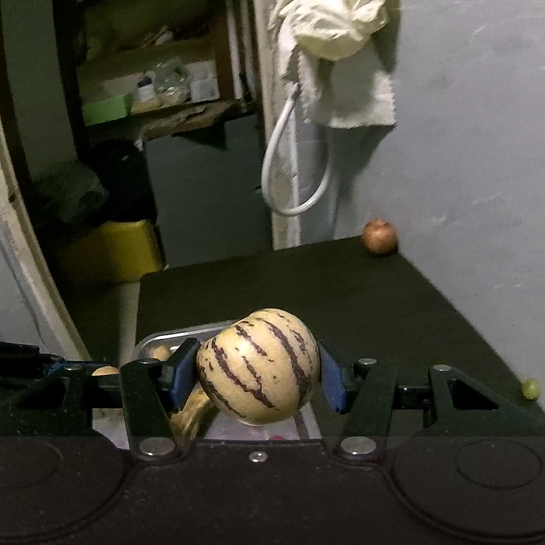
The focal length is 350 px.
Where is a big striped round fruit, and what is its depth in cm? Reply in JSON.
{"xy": [260, 369], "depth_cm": 11.5}
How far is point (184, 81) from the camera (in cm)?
179.4
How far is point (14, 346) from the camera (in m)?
0.222
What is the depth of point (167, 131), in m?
1.087
